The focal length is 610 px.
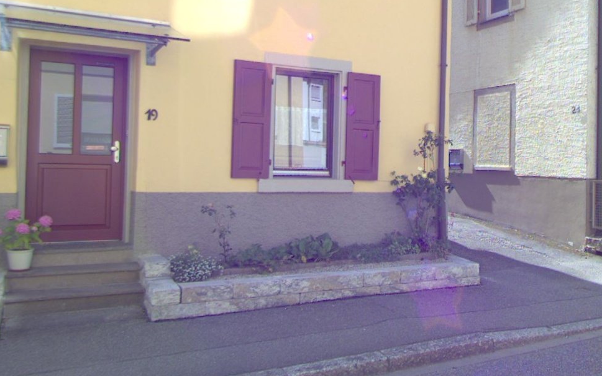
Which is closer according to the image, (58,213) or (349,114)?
(58,213)

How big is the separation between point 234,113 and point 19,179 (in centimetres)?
237

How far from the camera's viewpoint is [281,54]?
7.75 meters

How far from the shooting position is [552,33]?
10481 mm

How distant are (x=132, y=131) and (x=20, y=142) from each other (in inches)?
44.0

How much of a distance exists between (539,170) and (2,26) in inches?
340

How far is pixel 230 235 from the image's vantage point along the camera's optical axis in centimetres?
765

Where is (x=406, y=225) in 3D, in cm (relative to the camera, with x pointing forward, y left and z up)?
(845, -149, -50)

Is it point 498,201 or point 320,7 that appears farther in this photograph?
point 498,201

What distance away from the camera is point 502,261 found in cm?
883

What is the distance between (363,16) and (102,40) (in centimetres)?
330

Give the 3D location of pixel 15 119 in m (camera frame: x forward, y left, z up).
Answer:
(6.91, 2.99, 0.71)

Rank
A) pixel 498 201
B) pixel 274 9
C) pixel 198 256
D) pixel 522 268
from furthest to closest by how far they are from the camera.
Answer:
pixel 498 201
pixel 522 268
pixel 274 9
pixel 198 256

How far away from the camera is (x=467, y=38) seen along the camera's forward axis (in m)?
12.8

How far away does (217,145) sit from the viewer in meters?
7.50

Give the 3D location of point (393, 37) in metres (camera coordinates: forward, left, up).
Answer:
(8.37, -1.30, 2.01)

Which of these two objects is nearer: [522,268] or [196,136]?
[196,136]

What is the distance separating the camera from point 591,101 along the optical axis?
10006 mm

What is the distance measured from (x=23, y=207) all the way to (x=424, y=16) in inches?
220

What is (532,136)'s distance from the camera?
1100 cm

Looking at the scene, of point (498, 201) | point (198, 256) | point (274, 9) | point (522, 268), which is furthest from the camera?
point (498, 201)

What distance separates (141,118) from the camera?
7.16m

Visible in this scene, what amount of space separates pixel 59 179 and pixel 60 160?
8.6 inches
